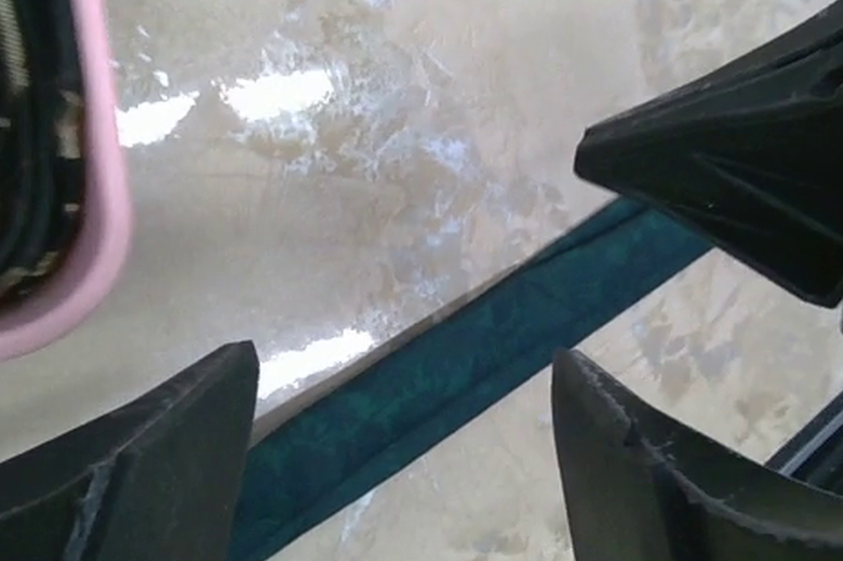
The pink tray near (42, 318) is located 0.073 m from the end effector's fingertips.
